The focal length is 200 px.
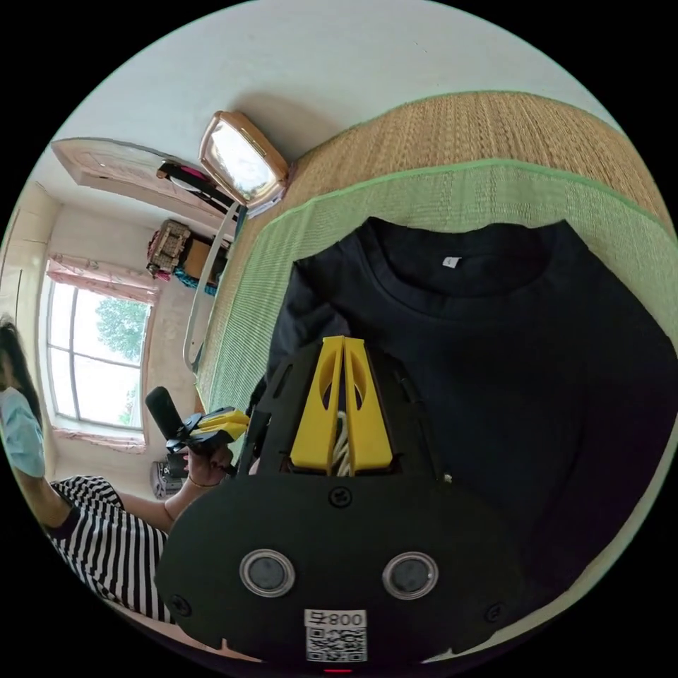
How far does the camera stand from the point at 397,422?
0.070 metres

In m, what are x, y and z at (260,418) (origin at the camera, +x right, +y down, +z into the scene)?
(-0.031, 0.029, 0.071)

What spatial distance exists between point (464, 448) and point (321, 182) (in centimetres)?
50.7

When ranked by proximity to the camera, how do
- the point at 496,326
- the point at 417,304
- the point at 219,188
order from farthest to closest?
the point at 219,188 > the point at 417,304 > the point at 496,326

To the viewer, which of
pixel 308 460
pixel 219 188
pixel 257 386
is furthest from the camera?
pixel 219 188

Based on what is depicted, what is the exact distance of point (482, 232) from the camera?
0.137 metres

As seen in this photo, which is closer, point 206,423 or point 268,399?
point 268,399

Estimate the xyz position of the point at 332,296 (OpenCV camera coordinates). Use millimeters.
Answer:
(-10, -62, 256)

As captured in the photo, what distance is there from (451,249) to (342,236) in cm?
16.4

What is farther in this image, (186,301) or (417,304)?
(186,301)

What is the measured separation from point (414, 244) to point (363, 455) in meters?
0.204

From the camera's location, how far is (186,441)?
0.703 feet

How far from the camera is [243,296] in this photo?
0.511 m

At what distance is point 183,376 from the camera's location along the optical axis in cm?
238.1

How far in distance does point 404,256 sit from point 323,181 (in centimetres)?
31.1

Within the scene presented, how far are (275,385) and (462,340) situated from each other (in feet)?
0.478

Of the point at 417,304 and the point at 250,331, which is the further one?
the point at 250,331

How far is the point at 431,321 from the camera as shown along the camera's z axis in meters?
0.167

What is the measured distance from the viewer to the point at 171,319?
2.089 m

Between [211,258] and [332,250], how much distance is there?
76.4 centimetres

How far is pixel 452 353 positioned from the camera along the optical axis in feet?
0.496

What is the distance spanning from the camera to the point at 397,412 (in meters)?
0.073

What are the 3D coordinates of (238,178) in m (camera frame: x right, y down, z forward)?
(-0.386, -0.622, 0.528)
